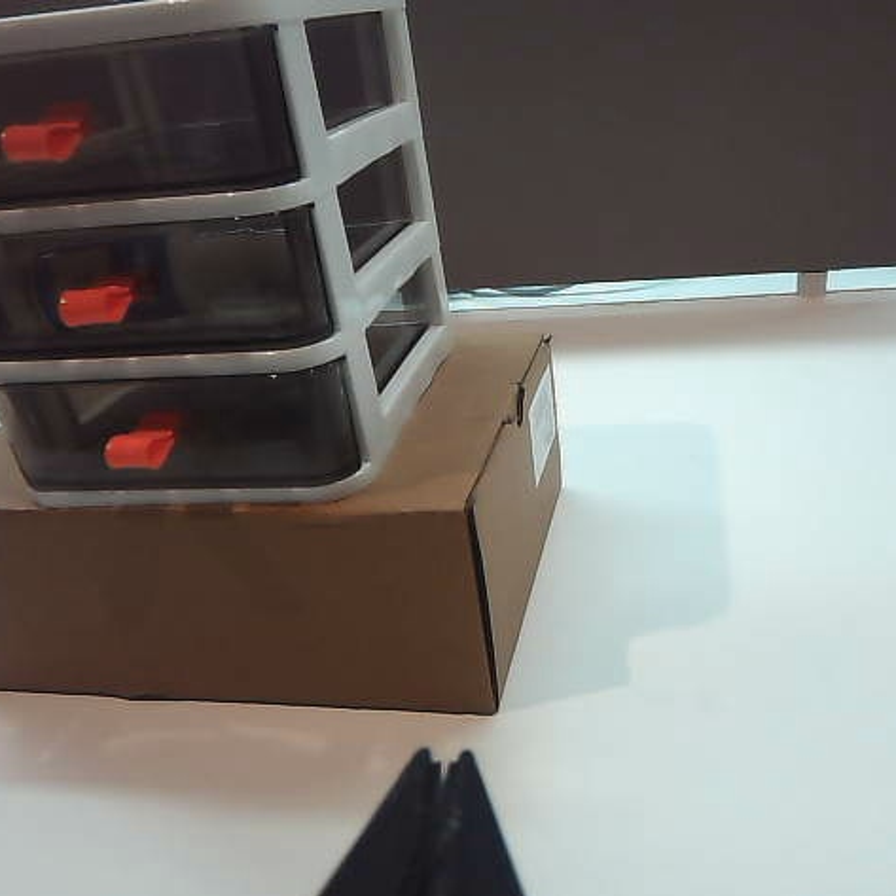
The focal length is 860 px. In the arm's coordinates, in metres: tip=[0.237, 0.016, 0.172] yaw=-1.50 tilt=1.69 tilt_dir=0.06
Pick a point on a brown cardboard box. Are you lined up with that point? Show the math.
Brown cardboard box: at (239, 569)
Going straight down, the gripper lands: below the picture
Error right in the picture ≈ -0.109 m
Error up in the picture ≈ 0.196 m
Picture right, in the arm's axes = (cos(yaw), sin(yaw)) = (cos(-1.50), sin(-1.50)) = (0.071, -0.997)
Picture up, in the arm's axes = (-sin(yaw), cos(yaw)) = (0.997, 0.071)
Move = error right × picture right + error up × picture up = -0.109 × (0.071, -0.997) + 0.196 × (0.997, 0.071) = (0.188, 0.123) m
New position = tip + move = (0.237, 0.016) + (0.188, 0.123) = (0.425, 0.139) m
Distance to move = √(0.188² + 0.123²) = 0.225 m
Lined up (within 0.02 m)? 0.225 ≥ 0.02, so no
